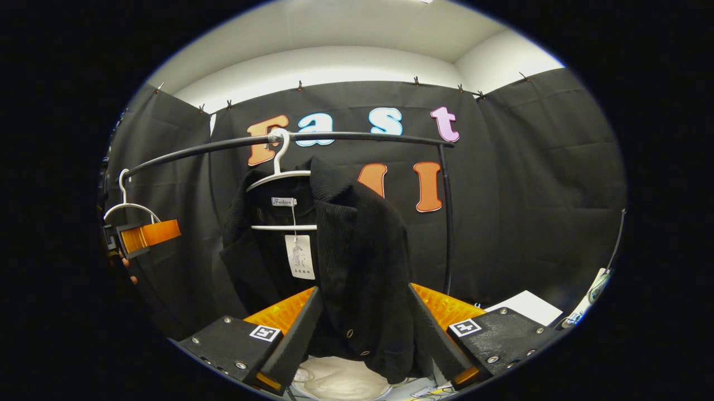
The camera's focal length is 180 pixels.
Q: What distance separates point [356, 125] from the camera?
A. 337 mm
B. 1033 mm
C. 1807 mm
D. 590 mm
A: B.
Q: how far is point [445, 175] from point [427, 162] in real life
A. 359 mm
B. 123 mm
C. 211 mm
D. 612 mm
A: D.
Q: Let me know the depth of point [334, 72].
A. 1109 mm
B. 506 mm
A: A.
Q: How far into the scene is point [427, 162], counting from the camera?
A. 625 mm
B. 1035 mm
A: B.
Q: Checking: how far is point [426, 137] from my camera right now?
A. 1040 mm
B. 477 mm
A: A.
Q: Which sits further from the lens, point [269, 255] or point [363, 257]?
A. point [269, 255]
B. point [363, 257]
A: A.
